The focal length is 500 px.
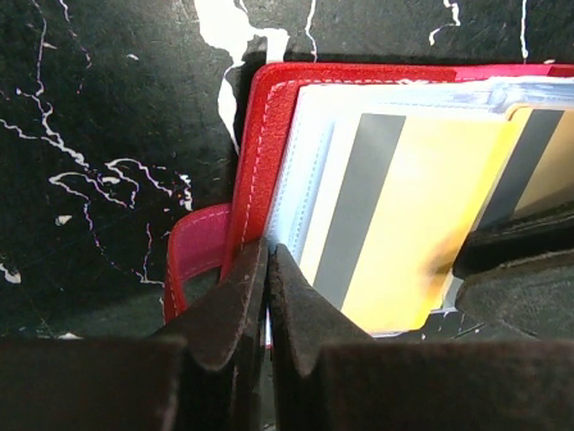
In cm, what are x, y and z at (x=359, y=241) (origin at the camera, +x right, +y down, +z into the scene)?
(2.2, 0.8, 15.7)

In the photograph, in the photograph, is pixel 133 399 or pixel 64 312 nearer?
pixel 133 399

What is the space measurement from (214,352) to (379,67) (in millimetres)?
86

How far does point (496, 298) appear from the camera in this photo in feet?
0.50

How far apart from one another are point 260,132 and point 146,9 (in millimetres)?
39

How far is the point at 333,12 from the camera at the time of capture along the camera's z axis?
118mm

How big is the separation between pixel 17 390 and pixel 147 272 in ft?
0.37

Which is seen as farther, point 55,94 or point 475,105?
point 475,105

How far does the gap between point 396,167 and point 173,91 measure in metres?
0.07

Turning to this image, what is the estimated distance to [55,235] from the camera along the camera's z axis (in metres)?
0.12

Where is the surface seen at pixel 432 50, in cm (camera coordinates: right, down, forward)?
(4.0, -4.5, 13.6)

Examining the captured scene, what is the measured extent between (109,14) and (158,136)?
3.0 centimetres

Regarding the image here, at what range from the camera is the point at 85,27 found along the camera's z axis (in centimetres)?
9.8

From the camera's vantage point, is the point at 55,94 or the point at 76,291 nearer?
the point at 55,94

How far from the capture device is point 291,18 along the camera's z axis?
0.11m

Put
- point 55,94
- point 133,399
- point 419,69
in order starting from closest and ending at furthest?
point 133,399
point 55,94
point 419,69

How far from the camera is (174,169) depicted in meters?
0.13

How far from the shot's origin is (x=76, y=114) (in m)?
0.11

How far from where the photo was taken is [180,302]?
4.83 inches

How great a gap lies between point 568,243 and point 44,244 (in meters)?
0.16

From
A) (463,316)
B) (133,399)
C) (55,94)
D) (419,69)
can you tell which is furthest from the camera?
(463,316)

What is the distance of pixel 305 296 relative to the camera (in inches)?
3.94

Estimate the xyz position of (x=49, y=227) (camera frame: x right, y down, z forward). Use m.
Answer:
(-0.058, 0.003, 0.121)
